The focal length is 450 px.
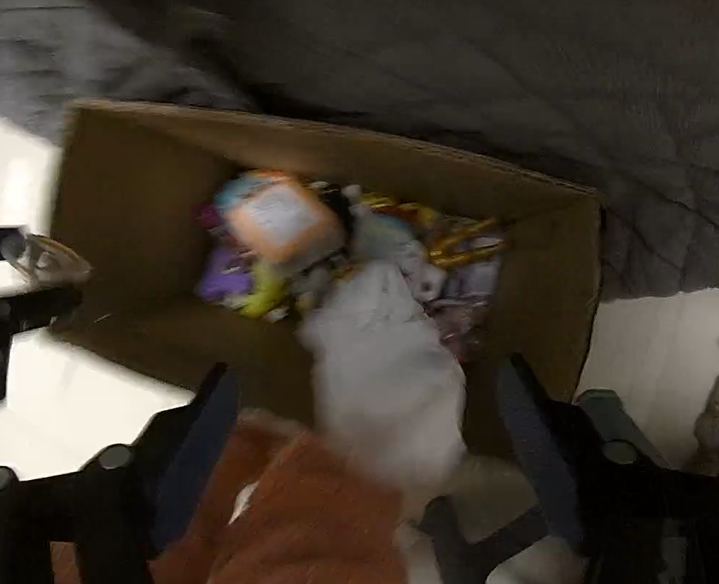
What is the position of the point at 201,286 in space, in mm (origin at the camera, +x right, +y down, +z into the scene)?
(-195, -5, 529)

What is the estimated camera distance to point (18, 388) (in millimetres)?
778

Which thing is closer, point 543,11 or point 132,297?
point 543,11

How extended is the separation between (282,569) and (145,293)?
0.303 meters

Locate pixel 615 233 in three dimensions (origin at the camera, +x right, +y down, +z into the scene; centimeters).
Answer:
(17.2, -3.7, 26.4)

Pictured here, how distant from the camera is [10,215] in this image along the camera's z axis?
2.430ft

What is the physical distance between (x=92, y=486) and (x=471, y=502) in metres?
0.670

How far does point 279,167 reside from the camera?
0.467 metres

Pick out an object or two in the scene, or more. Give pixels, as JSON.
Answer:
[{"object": "white crumpled tissue", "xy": [387, 376]}]

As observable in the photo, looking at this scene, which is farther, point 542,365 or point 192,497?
point 542,365

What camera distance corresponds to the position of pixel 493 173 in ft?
0.847

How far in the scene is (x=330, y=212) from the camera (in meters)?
0.493

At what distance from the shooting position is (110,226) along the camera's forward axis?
35.3 centimetres

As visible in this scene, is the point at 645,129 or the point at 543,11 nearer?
the point at 543,11

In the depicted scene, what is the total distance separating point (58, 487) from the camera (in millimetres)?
66

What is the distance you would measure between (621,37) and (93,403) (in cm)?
93.7

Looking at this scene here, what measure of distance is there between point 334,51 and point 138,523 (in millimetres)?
160

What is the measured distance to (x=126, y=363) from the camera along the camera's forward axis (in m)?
0.288
